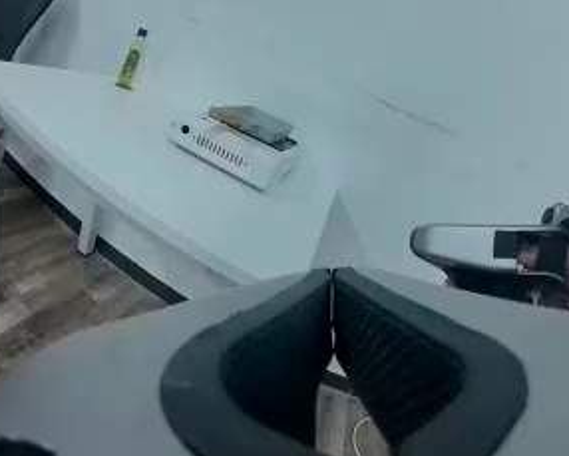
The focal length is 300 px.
How far is the spot at pixel column 460, row 263 from where the picture was taken?
A) 7 inches
B) 14 inches
A)
How far is the small bottle at column 136, row 60 from where the picture was taken?
A) 37 inches
B) 56 inches
A)
How far is the spot at pixel column 160, row 289 from where the picture was taken?
A) 37 inches
B) 52 inches
C) 73 inches
B)
How far is the spot at pixel column 490, row 36 from where the picture was taken?
A) 11 inches
B) 16 inches
C) 25 inches
D) 39 inches
C)
